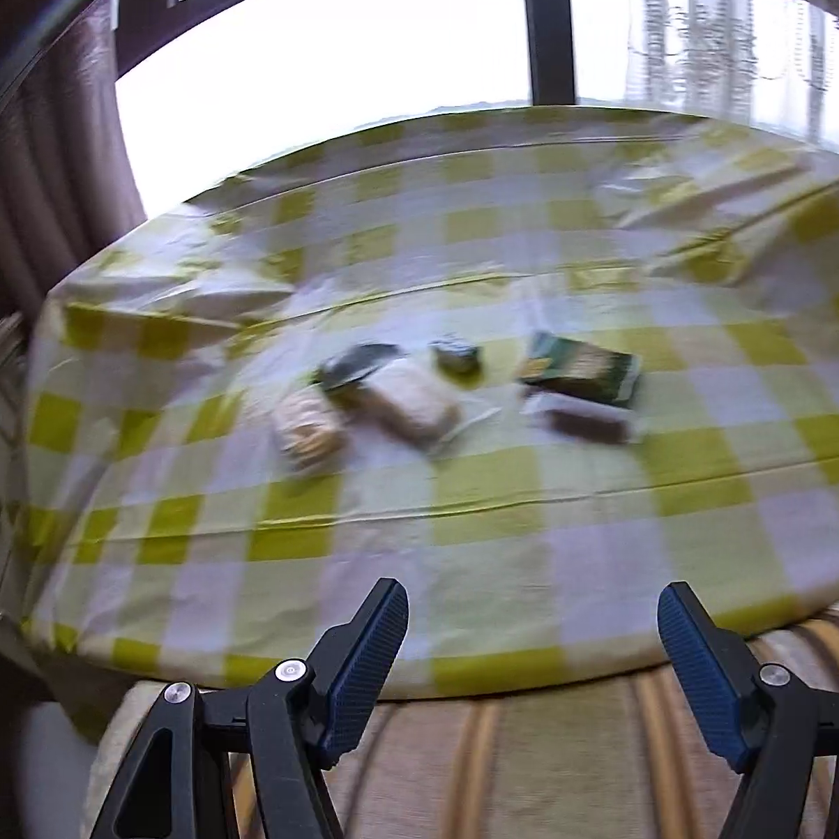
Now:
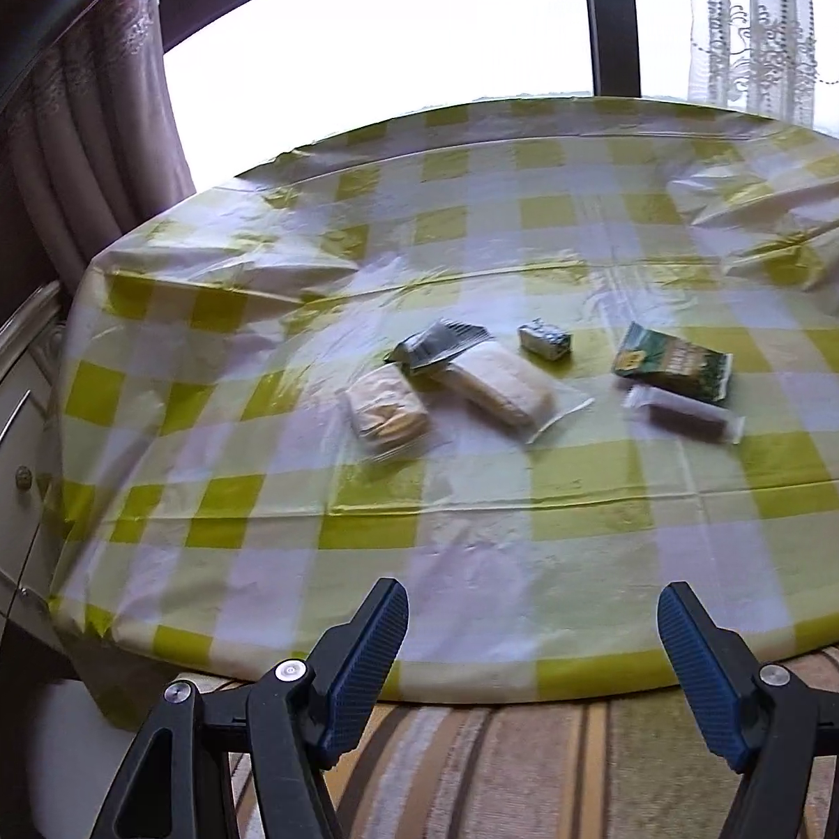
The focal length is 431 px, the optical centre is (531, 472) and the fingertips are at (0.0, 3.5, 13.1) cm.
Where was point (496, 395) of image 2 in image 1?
[402, 409]
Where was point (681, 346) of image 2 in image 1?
[588, 350]
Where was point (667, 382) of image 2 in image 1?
[568, 387]
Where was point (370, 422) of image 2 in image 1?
[291, 441]
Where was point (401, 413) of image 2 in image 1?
[319, 431]
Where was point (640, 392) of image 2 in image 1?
[542, 399]
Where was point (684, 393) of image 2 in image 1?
[584, 397]
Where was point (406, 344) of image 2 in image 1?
[326, 366]
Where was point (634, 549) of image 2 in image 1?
[527, 550]
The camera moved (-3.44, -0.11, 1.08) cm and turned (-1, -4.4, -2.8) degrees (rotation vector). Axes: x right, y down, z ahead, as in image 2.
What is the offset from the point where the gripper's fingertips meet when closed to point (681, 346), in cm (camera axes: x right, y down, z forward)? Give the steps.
In image 1: (588, 350)
Lens distortion: too large to triangulate
Depth by eye ≈ 25.3 cm
Right of the camera ≈ 9.5 cm
Down from the camera ≈ -8.0 cm
Offset = (right, down, depth) - fingertips = (9.5, -8.0, 25.3) - (0.0, 3.5, 13.1) = (9.5, -11.5, 12.2) cm
If I closed now, would that point be between the fingertips? no
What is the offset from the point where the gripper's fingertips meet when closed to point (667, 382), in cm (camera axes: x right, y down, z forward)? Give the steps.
In image 1: (568, 387)
Lens distortion: too large to triangulate
Depth by eye ≈ 23.9 cm
Right of the camera ≈ 7.9 cm
Down from the camera ≈ -5.2 cm
Offset = (right, down, depth) - fingertips = (7.9, -5.2, 23.9) - (0.0, 3.5, 13.1) = (7.9, -8.7, 10.8) cm
If I closed now, would that point be between the fingertips? no
